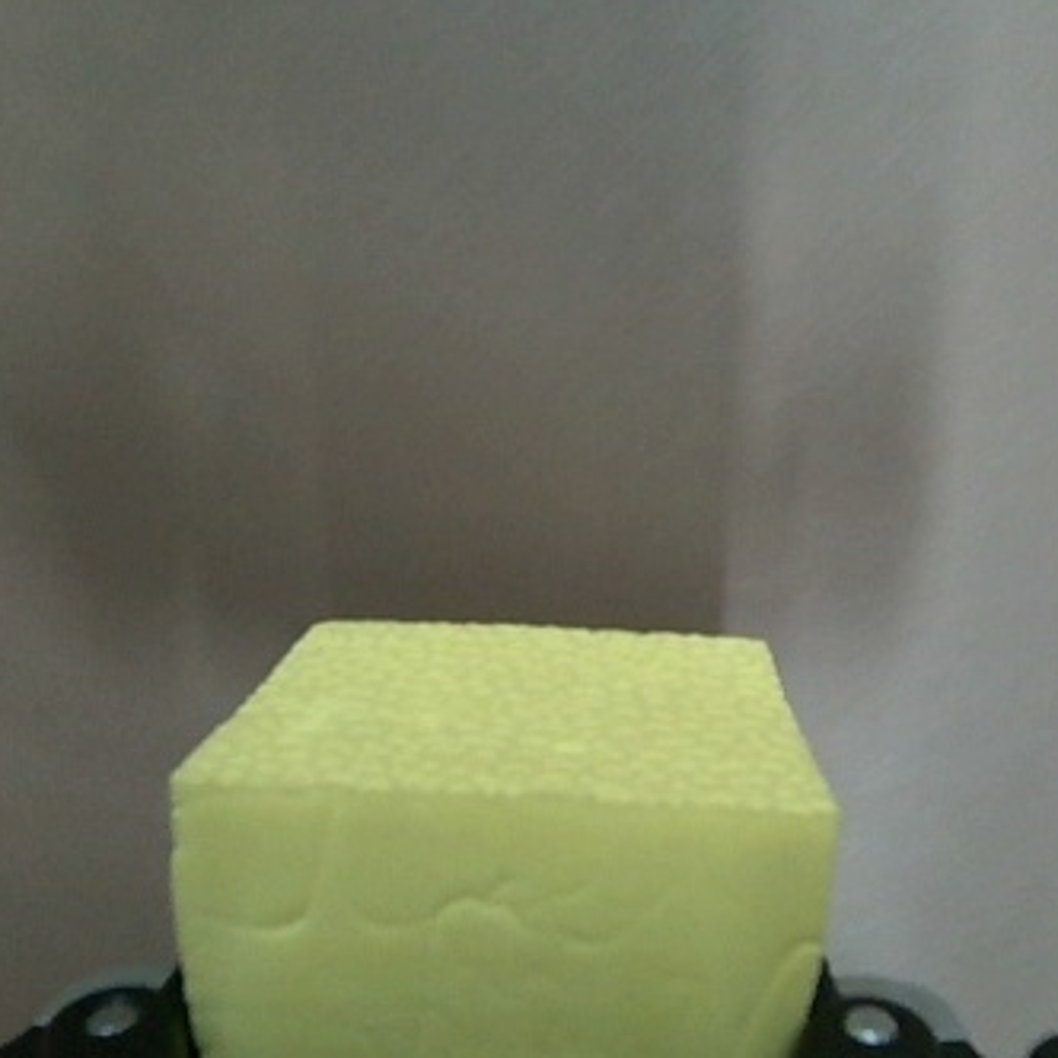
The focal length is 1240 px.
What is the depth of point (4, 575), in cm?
19.8
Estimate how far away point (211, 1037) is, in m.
0.117
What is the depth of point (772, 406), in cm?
18.8
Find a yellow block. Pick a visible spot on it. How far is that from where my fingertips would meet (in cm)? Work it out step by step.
Where the fingertips would meet: at (525, 952), depth ~ 16.4 cm
Yellow block: at (505, 871), depth ~ 11.2 cm
Ahead = object depth - fingertip depth = 11.2 - 16.4 = -5.2 cm
Right of the fingertips ~ 0.1 cm
Down from the fingertips ~ -2.7 cm
Distance = sqrt(ahead**2 + right**2 + down**2) = sqrt((-5.2)**2 + 0.1**2 + (-2.7)**2) = 5.9 cm
